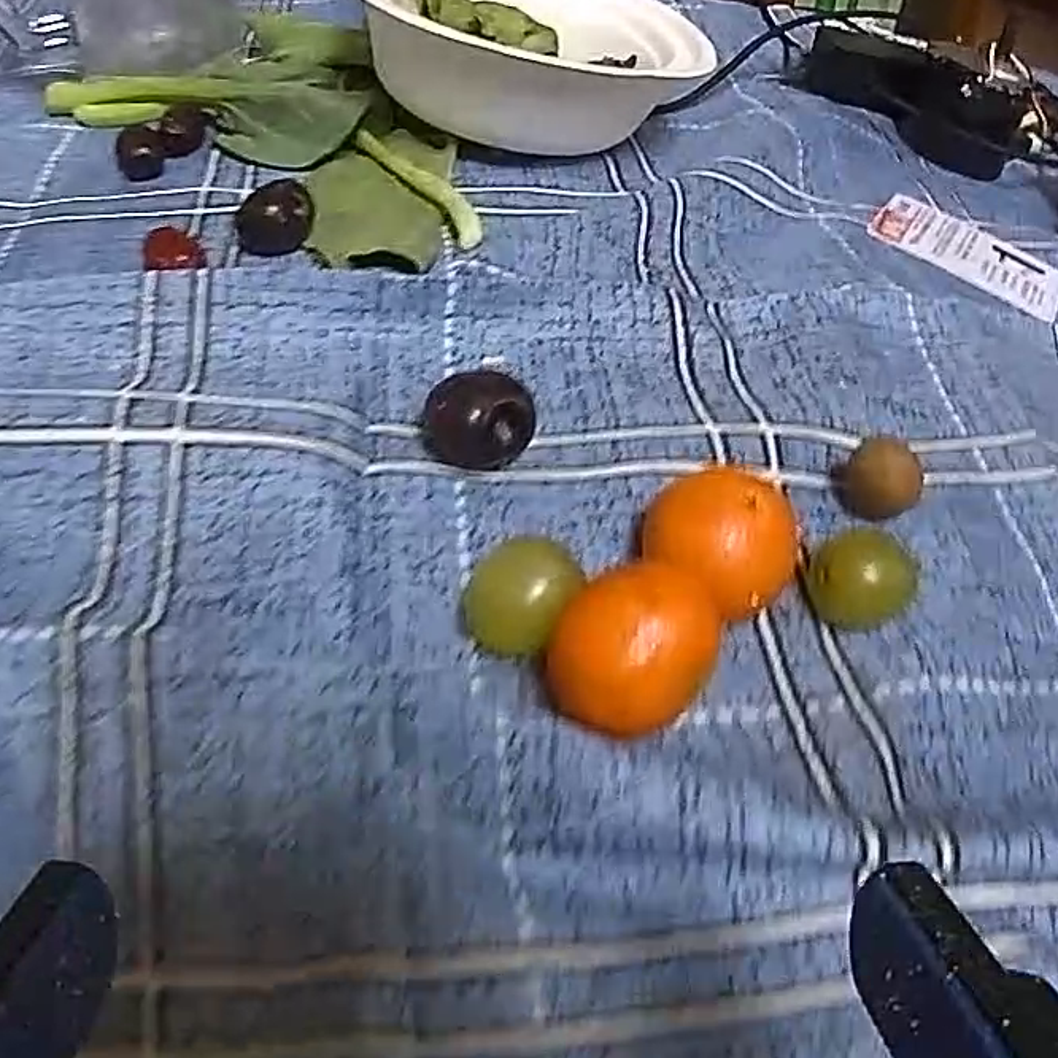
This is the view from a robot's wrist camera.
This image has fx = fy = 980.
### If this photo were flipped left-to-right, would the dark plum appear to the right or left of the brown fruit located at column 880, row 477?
Right.

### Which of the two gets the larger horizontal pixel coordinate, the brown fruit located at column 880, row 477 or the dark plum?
The brown fruit.

